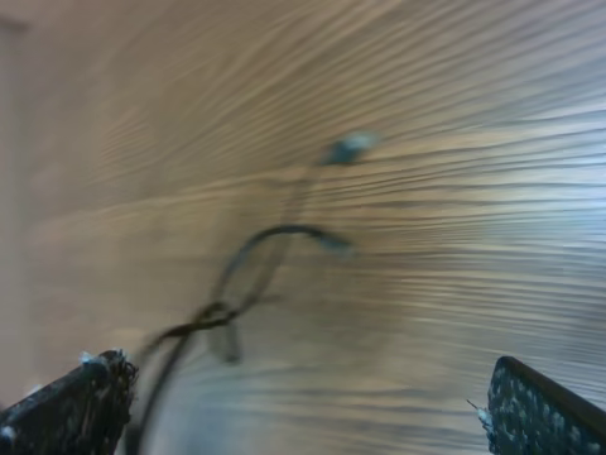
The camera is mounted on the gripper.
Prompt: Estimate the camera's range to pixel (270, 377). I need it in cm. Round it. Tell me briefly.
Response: 37cm.

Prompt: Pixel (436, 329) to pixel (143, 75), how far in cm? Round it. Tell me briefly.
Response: About 45cm apart.

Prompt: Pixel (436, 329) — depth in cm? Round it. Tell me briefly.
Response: 26cm or so.

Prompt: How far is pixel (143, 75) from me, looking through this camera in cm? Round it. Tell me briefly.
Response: About 51cm.

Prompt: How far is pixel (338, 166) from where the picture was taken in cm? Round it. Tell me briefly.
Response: Estimated at 31cm.

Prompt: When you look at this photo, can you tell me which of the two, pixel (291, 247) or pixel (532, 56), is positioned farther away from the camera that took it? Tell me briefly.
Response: I think pixel (291, 247).

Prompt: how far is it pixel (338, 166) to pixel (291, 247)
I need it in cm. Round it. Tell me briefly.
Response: My estimate is 8cm.

